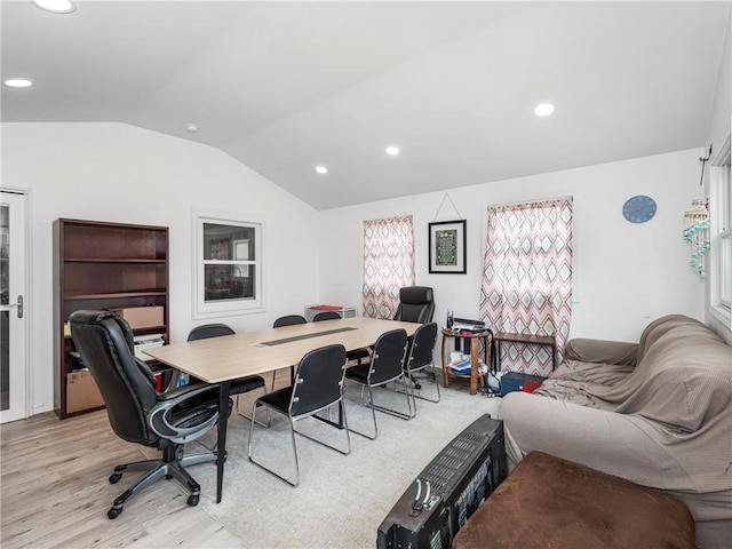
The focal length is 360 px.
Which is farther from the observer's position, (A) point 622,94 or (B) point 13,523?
(A) point 622,94

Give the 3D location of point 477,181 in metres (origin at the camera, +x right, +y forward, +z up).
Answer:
(1.33, 4.29, 1.11)

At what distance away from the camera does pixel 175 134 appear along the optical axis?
163 inches

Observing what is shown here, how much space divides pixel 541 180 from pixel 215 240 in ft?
13.2

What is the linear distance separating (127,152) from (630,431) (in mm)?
4761

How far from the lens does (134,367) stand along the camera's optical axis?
184 centimetres

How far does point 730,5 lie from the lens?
188 centimetres

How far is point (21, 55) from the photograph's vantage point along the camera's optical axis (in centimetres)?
214

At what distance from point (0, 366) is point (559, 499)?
4.37 meters

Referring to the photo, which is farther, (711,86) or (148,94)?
(148,94)

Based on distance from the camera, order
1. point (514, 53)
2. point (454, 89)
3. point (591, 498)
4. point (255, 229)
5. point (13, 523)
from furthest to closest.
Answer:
point (255, 229)
point (454, 89)
point (514, 53)
point (13, 523)
point (591, 498)

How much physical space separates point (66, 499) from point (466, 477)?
2.33 meters

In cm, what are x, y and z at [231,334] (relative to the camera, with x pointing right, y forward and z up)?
(-129, 347, -58)

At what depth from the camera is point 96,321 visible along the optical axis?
69.6 inches

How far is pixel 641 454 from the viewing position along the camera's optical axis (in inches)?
57.0

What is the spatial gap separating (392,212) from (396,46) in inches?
109

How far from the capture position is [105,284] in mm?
3793

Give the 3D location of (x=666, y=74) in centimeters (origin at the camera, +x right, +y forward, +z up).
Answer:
(203, 243, 135)

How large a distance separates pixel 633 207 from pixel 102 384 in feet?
14.5

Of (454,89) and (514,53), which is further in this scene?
(454,89)

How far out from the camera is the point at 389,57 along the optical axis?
2580mm

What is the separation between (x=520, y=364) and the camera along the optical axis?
4.06 m

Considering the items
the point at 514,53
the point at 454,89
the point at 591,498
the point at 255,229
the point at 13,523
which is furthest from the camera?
the point at 255,229
